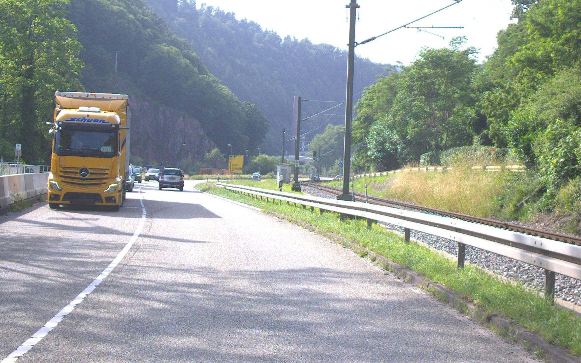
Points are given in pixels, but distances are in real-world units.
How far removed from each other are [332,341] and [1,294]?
4.90 metres

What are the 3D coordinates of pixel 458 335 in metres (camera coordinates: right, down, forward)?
(1.60, 1.48, 9.76)

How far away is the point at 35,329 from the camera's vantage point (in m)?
9.82

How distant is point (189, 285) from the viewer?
1366 centimetres

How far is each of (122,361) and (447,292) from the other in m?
5.43

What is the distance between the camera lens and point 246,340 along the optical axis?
9293 millimetres

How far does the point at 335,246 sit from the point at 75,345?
12.0m

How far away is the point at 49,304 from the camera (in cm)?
1153

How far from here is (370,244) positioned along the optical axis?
19552 millimetres

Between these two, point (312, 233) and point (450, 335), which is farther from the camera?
point (312, 233)

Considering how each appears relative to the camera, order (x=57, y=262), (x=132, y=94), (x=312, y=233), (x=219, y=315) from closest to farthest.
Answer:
1. (x=219, y=315)
2. (x=57, y=262)
3. (x=312, y=233)
4. (x=132, y=94)

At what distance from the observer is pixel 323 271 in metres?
15.8

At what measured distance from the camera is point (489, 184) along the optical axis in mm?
41194

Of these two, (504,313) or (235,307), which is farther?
(235,307)

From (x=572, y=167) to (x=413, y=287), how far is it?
1977 cm

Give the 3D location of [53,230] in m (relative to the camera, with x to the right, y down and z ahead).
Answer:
(-5.41, 1.20, 23.86)

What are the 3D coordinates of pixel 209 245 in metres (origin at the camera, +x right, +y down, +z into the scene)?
(-1.55, 1.32, 20.42)

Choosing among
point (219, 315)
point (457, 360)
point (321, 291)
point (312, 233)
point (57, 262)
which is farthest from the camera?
point (312, 233)

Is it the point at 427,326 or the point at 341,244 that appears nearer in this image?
the point at 427,326

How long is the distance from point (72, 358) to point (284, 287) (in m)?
5.43

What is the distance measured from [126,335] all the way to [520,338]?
3557 mm

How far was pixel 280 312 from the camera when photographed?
36.9ft

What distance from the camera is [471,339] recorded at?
947cm
